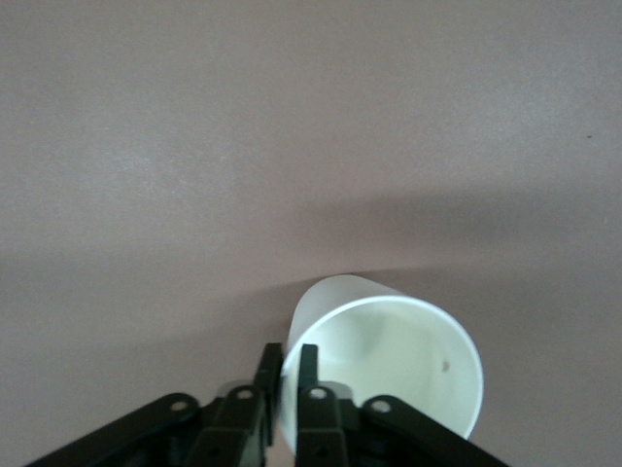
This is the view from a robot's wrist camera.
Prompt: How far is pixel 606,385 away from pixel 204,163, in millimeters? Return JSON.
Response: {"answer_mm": 275}

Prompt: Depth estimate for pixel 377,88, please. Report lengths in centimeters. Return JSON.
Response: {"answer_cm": 20.7}

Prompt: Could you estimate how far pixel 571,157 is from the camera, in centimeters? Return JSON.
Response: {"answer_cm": 21.3}

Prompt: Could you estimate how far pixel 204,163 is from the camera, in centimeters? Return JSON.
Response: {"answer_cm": 21.0}

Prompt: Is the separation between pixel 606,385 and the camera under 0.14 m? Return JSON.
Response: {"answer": false}

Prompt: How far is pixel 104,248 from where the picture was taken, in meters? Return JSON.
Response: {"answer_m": 0.215}

